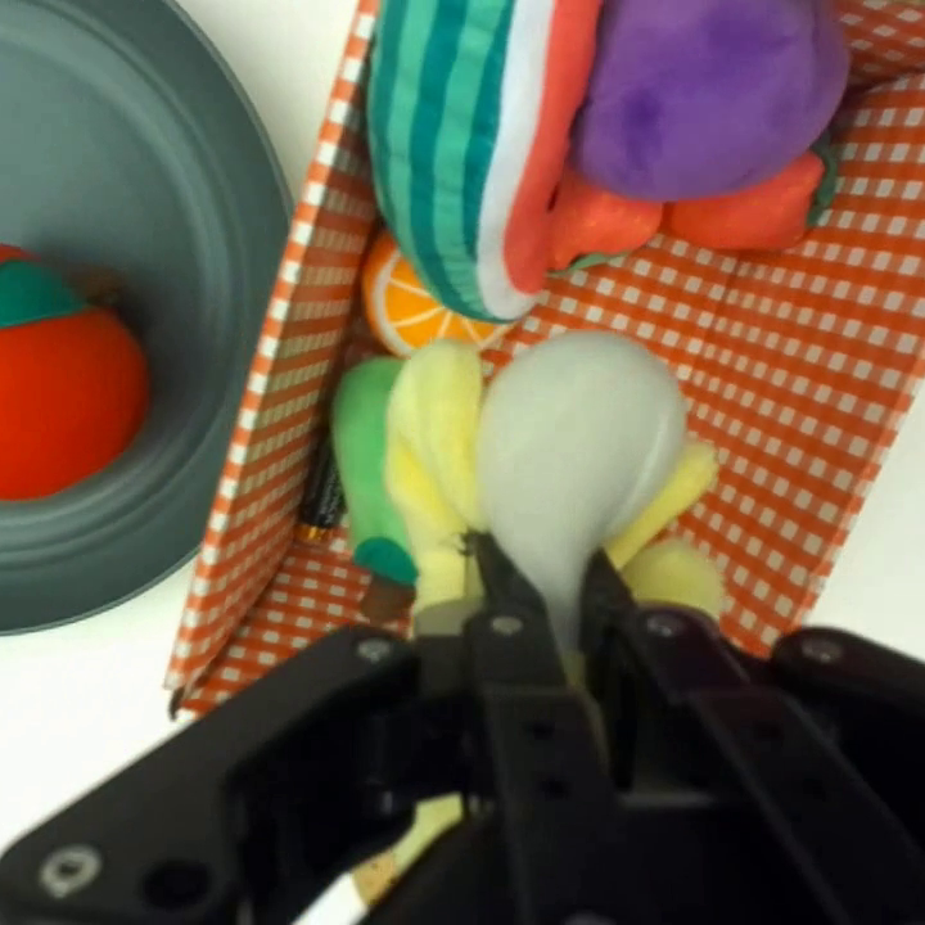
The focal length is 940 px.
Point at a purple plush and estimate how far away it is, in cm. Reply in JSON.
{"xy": [717, 81], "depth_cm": 22.6}
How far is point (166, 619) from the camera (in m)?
0.390
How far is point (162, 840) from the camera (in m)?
0.089
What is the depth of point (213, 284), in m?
0.344
